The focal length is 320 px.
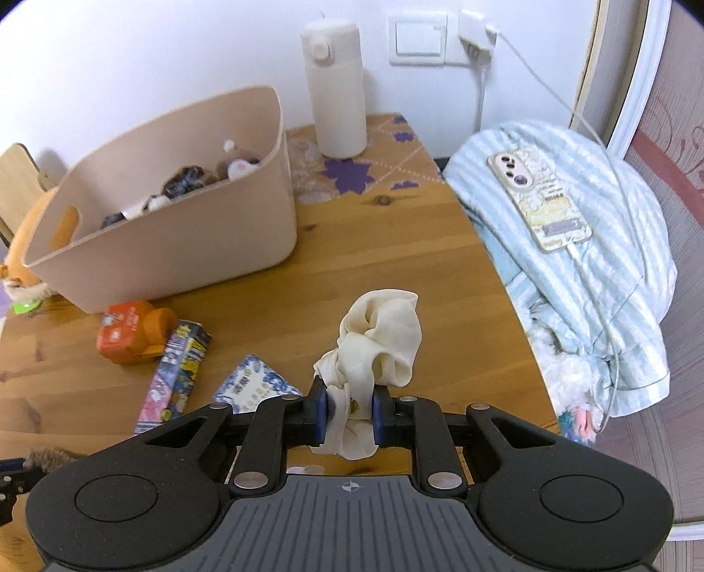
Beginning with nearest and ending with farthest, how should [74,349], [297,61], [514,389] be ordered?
[514,389] → [74,349] → [297,61]

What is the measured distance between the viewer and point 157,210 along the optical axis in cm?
18.7

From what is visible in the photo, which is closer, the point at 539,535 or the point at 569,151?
the point at 539,535

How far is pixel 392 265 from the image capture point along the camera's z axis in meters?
0.284

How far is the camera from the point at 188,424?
75 millimetres

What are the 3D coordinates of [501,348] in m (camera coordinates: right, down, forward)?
(0.119, 0.036, 0.231)

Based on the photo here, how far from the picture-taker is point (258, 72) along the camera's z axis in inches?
13.58

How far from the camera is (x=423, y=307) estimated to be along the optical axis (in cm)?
25.8

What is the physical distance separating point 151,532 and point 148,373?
0.845 ft

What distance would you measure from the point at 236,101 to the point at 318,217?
0.562 feet

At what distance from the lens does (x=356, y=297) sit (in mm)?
270

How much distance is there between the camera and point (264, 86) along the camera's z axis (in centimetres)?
28.2

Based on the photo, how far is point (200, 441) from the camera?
6.6cm

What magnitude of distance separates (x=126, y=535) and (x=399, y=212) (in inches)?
12.82

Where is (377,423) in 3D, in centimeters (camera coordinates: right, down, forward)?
(0.8, 3.6, 9.0)

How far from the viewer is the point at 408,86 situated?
1.305 ft

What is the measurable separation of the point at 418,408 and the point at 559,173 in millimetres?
382

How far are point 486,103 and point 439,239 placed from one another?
323 mm

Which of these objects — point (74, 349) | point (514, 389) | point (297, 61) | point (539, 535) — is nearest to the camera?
point (539, 535)

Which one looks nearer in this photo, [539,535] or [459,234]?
[539,535]

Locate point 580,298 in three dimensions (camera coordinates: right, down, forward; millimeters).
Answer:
(242, -4, 274)

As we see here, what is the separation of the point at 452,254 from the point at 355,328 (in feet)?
0.627

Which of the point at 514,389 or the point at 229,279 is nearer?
the point at 514,389
